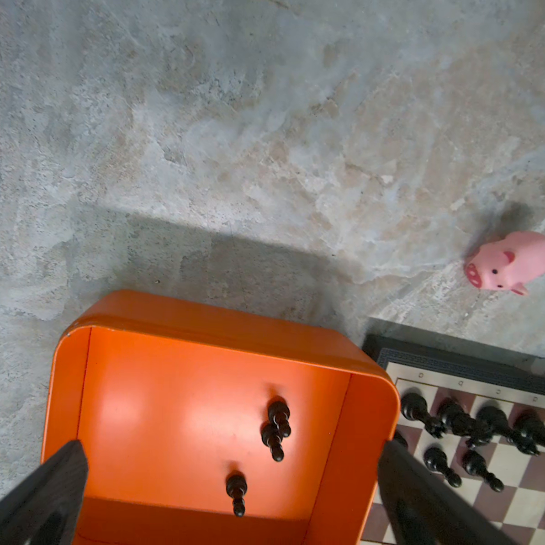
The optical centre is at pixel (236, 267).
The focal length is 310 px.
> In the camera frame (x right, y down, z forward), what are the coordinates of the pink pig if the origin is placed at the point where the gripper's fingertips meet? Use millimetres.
176, -61, 98
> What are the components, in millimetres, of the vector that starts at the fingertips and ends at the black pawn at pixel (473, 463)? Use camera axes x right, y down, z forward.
178, 76, 131
